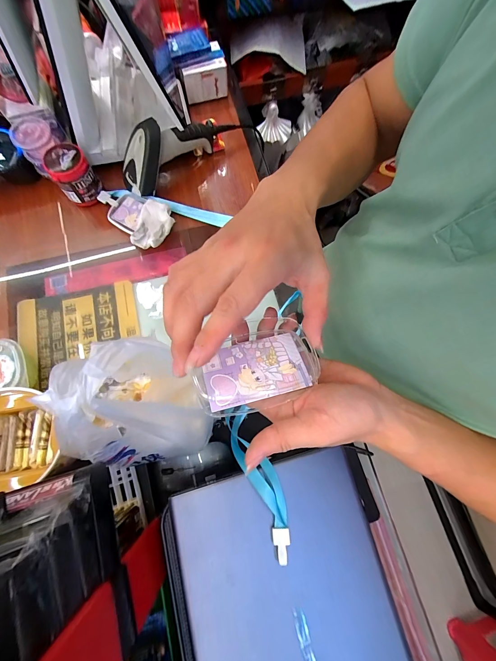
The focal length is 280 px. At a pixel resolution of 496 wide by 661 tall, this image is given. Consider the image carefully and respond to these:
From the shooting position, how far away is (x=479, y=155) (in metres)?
0.171

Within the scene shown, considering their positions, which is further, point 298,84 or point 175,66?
point 298,84

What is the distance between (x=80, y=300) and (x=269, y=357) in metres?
0.419

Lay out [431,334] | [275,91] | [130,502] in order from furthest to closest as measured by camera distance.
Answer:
[275,91] > [130,502] > [431,334]

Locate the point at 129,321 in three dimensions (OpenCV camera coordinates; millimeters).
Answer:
(-211, -16, 497)

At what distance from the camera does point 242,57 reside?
2.571 ft

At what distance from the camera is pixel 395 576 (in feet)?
1.598

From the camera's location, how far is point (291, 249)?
191 millimetres

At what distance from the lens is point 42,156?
0.462 metres

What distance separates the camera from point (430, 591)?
122.9cm

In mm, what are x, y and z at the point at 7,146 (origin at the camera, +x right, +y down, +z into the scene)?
(-409, -313, 476)

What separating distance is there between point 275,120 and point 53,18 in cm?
74.5

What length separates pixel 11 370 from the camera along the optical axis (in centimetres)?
38.7

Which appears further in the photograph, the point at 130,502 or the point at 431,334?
the point at 130,502

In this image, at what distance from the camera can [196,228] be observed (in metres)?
0.528

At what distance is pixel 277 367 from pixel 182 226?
38.1 centimetres

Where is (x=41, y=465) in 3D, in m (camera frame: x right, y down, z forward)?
(-0.267, 0.175, 0.362)

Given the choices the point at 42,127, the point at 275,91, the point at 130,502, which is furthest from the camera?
the point at 275,91

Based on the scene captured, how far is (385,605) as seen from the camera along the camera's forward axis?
1.182 feet

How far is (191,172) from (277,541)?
64.3 cm

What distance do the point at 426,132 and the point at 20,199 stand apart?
0.677 m

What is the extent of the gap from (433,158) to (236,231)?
149 millimetres

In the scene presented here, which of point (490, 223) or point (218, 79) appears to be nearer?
point (490, 223)
